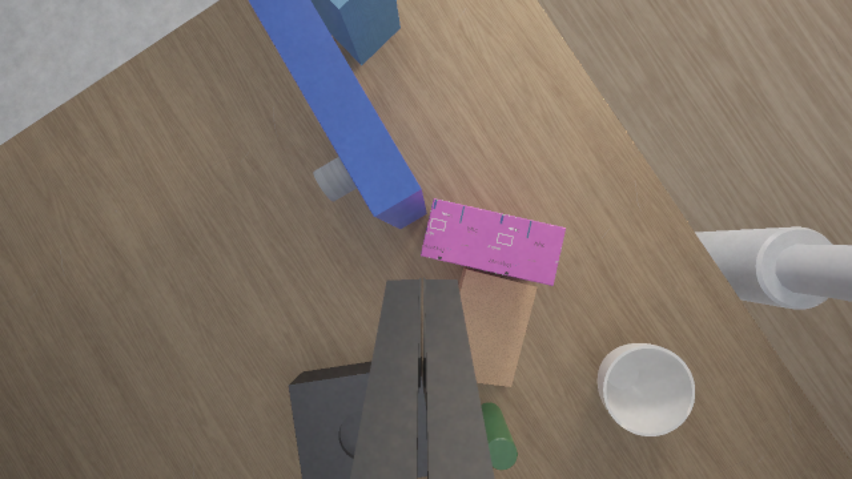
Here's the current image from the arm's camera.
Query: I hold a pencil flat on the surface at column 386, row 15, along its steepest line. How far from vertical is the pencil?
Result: 0°
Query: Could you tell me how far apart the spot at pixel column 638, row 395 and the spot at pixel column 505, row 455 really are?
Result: 174mm
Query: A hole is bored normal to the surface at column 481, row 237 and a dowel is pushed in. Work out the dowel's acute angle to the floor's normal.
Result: 0°
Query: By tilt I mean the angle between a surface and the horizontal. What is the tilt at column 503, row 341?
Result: 20°
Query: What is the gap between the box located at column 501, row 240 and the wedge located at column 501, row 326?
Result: 5mm
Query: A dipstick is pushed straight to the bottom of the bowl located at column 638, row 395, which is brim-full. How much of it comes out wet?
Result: 46mm
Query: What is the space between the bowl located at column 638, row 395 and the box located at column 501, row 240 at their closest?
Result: 104mm
